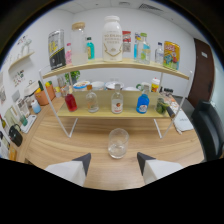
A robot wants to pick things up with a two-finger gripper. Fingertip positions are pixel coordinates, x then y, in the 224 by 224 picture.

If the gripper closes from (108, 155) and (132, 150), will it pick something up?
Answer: No

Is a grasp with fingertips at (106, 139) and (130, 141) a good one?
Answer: Yes

